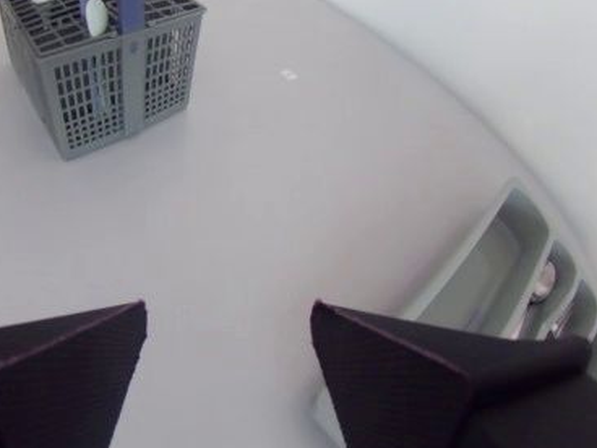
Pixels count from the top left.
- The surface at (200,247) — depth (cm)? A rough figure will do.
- 29 cm
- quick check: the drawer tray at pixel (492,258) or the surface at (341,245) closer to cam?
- the surface at (341,245)
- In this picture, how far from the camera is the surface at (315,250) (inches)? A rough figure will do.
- 13 in
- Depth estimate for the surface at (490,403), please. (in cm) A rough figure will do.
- 5 cm
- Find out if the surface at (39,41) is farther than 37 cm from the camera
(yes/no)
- no
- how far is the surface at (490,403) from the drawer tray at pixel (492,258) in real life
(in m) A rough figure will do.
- 0.39 m
